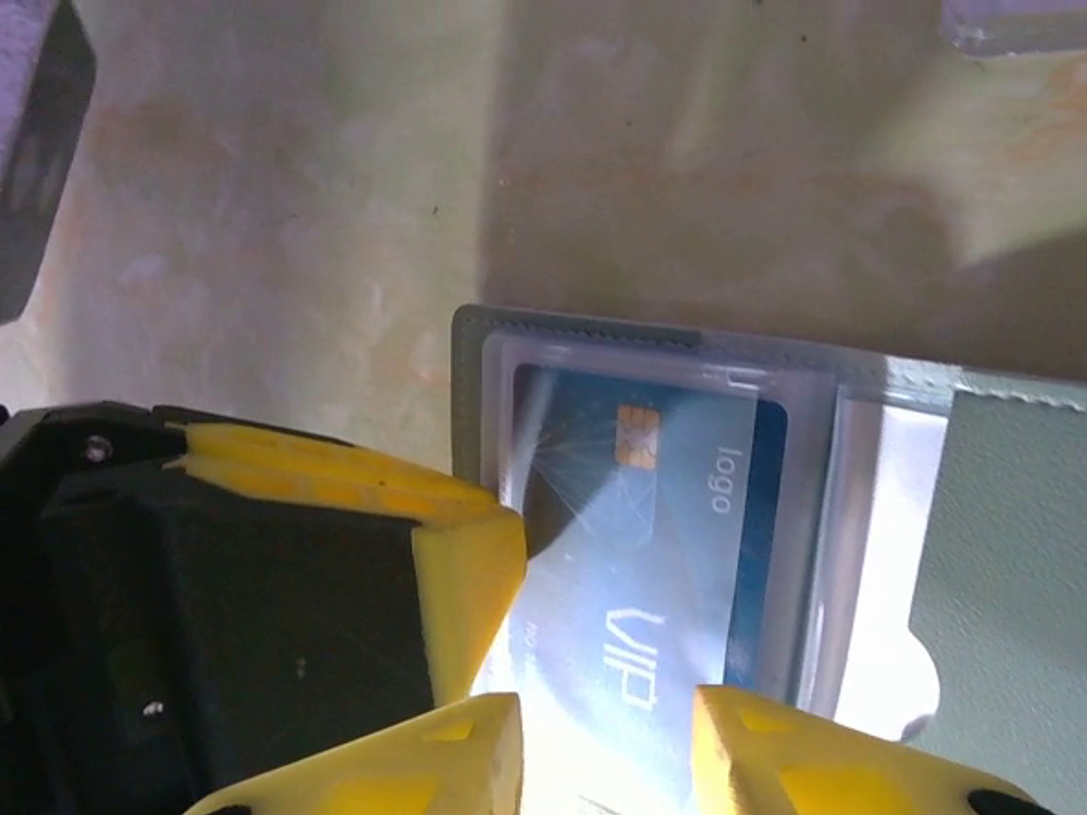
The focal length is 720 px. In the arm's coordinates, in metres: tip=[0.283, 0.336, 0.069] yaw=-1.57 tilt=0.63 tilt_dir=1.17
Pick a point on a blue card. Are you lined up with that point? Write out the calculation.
Blue card: at (644, 532)
Spot straight below the gripper: (739, 602)
Gap right in the image ~ -0.019 m
Gap up in the image ~ 0.011 m
Image right, in the arm's axes = (cos(yaw), sin(yaw)) = (cos(-1.57), sin(-1.57)) = (0.001, -1.000)
Image up, in the arm's axes = (-sin(yaw), cos(yaw)) = (1.000, 0.001)
Move = gap right * image right + gap up * image up = -0.019 * (0.001, -1.000) + 0.011 * (1.000, 0.001) = (0.011, 0.019) m
Goal = tip + move = (0.283, 0.336) + (0.011, 0.019) = (0.294, 0.355) m
Length of the move = sqrt(0.011**2 + 0.019**2) = 0.022 m
Lined up (within 0.02 m)? 0.022 >= 0.02, so no
